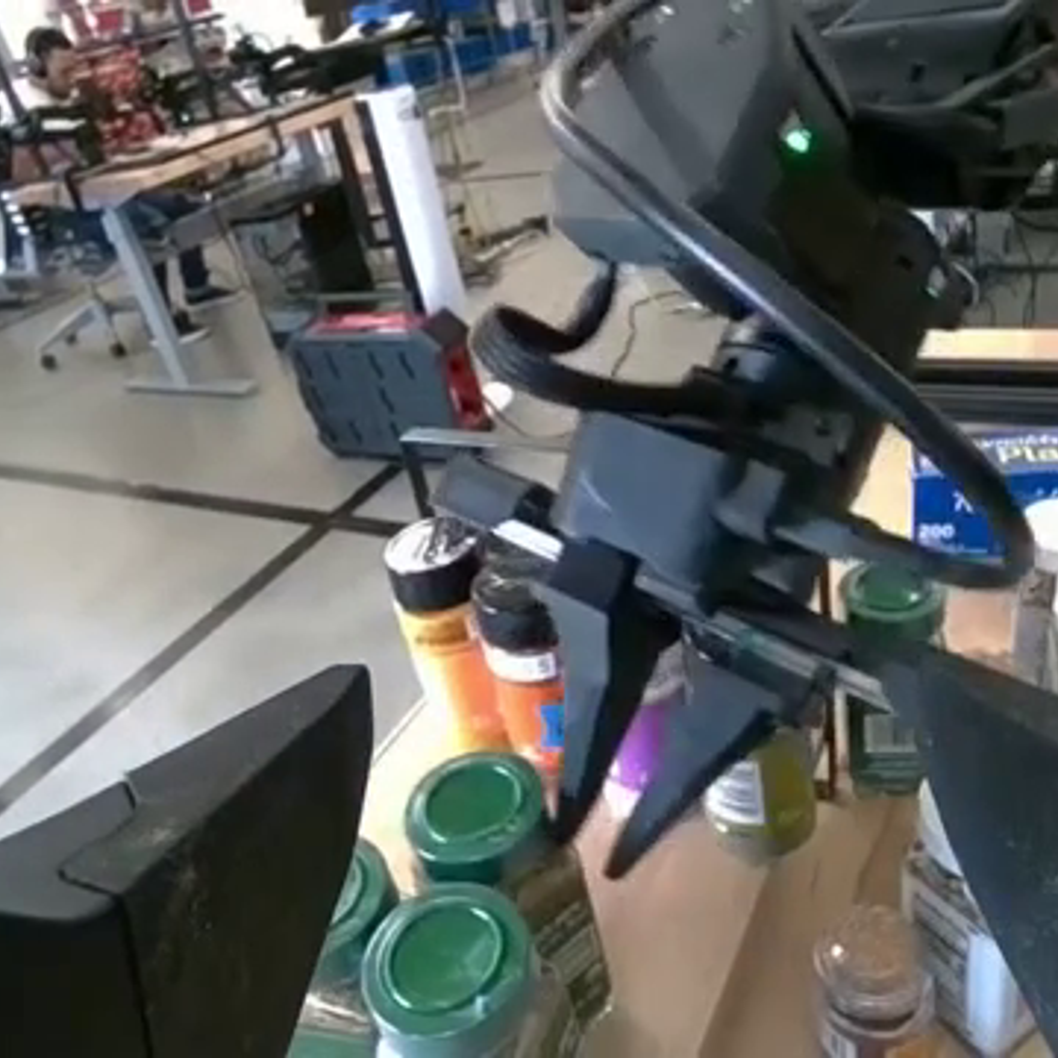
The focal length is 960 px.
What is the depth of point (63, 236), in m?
3.627
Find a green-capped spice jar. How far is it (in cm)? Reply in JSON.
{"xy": [477, 797], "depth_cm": 28.9}
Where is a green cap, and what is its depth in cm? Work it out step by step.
Position in the image: (454, 944)
Opposite edges: (365, 971), (533, 971)
Size in the image = 533 − 365 = 168 px
True size ≈ 4.3 cm
Distance = focal length × true size / size in the image = 960 × 4.3 / 168 = 24.6 cm
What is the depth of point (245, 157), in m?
3.553
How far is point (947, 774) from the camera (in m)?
0.098
